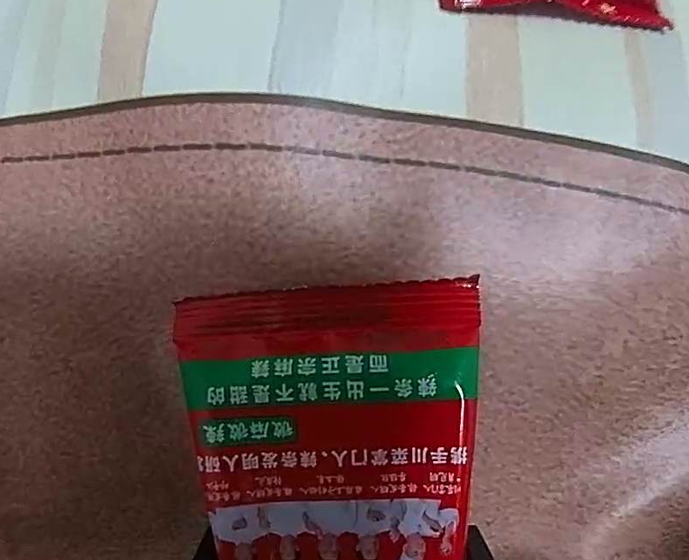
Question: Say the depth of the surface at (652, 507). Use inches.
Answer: 4.4 in

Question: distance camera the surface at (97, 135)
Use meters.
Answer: 0.116 m

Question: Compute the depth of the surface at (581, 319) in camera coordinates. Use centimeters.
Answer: 11.4 cm

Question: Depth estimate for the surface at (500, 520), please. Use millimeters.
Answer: 111 mm

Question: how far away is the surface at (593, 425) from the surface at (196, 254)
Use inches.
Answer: 3.8 in

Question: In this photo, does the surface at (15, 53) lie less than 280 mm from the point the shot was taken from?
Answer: yes

